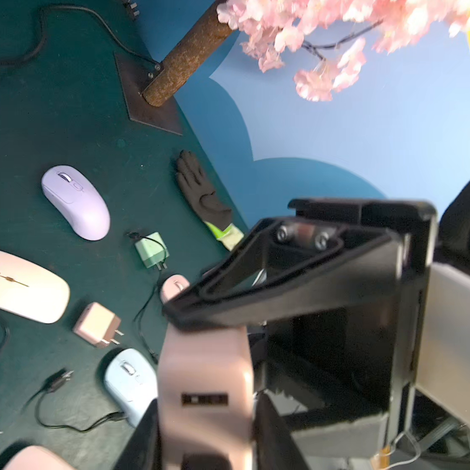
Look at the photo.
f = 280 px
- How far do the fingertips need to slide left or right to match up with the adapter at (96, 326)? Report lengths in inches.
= left by 5.8
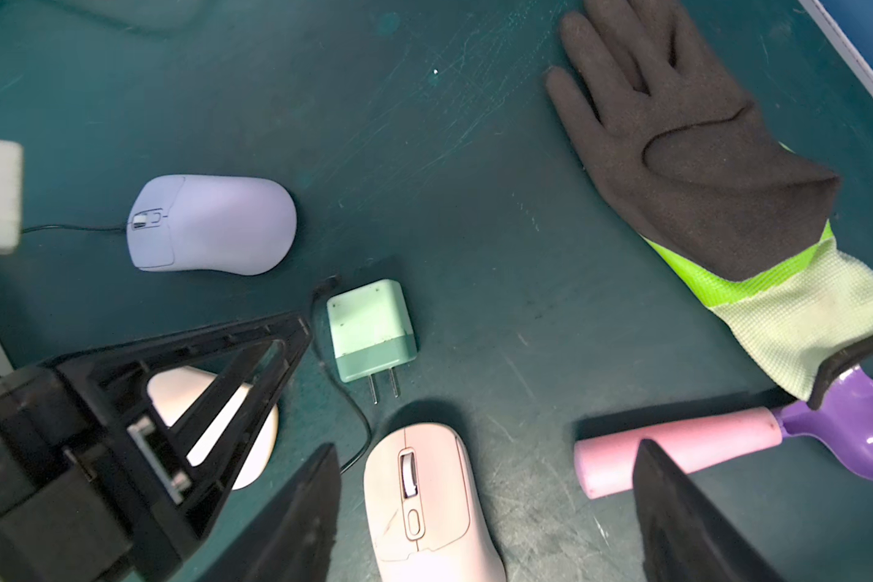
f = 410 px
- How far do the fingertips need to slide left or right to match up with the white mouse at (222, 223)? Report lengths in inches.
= left by 6.2
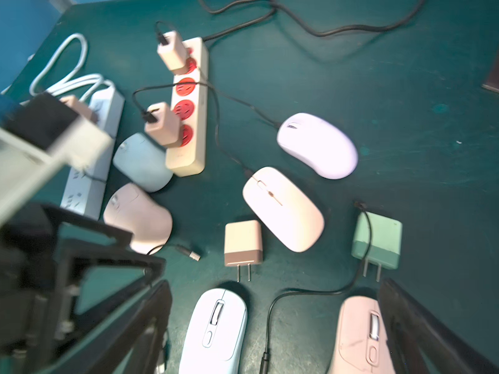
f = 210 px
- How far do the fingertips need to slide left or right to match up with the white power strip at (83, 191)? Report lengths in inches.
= left by 11.1
